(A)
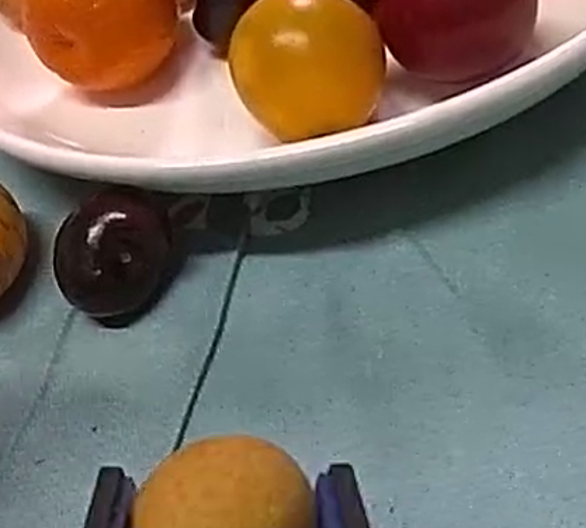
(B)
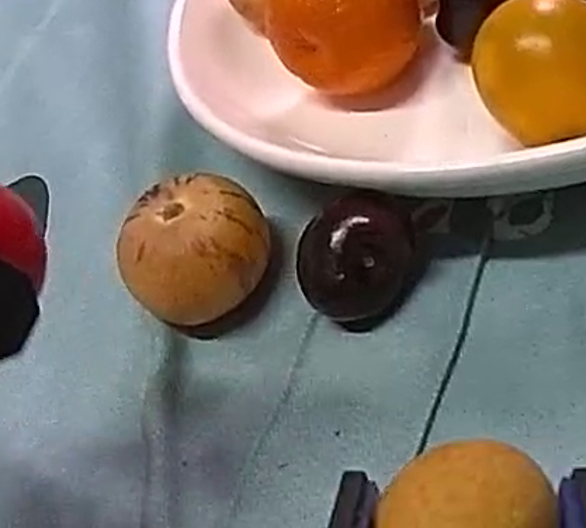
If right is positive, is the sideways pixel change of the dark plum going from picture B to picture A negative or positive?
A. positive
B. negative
B
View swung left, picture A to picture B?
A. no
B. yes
B
